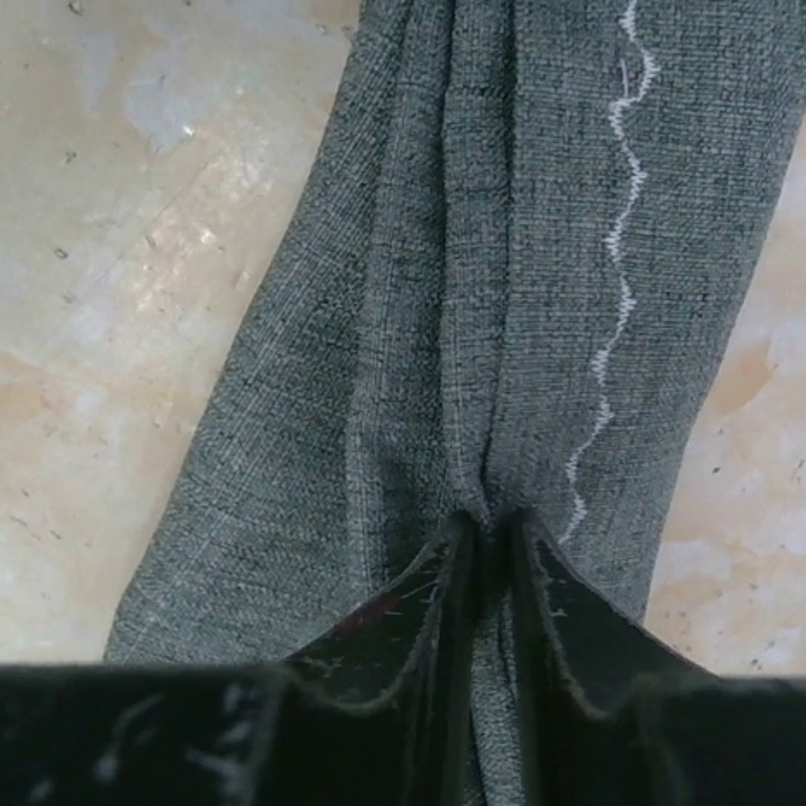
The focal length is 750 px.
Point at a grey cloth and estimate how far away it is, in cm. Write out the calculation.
Position in the image: (473, 358)
Endpoints: (275, 263), (699, 405)
Span in pixels = √((699 - 275)² + (405 - 263)²) = 447 px
True span ≈ 8.9 cm
Depth = focal length × true span / span in pixels = 750 × 8.9 / 447 = 14.9 cm
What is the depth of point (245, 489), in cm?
15.2
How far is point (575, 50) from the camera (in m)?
0.127
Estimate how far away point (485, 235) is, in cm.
13.3
